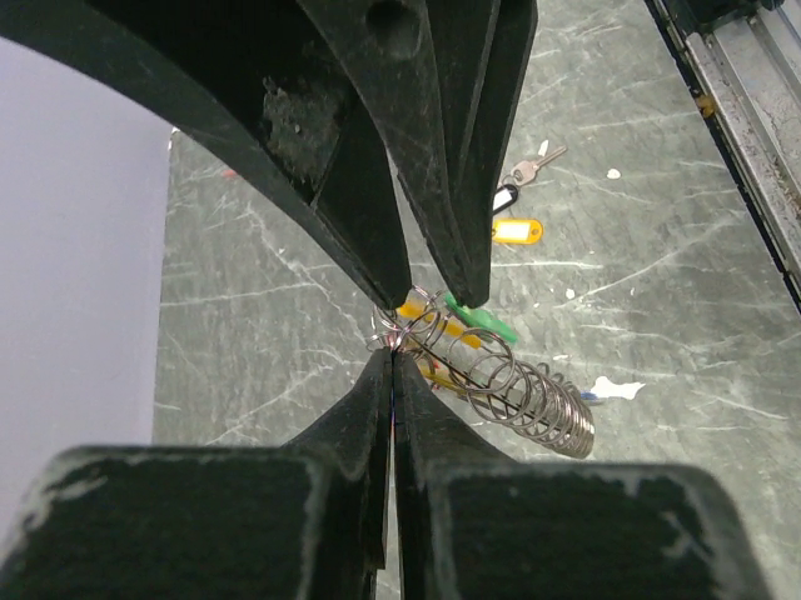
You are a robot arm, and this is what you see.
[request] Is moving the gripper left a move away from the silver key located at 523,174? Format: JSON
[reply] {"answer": true}
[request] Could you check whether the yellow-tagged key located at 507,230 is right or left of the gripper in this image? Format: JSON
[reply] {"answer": "right"}
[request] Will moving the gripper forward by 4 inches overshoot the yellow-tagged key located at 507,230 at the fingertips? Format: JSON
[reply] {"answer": false}
